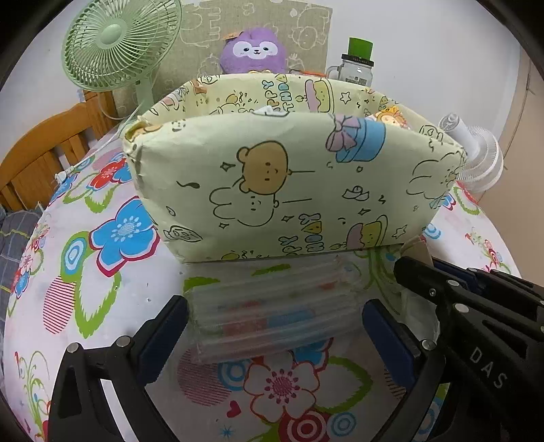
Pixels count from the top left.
> Estimate depth: point <345, 348>. In inches, please. Leave out the unit.
4.2
> Estimate depth: point <251, 304>. In inches, please. Leave out the unit.
4.8
> Estimate depth: point <431, 121>. In inches, please. Leave out the unit.
20.3
> Estimate depth: point <319, 361>. In inches, please. Leave out the unit.
4.0
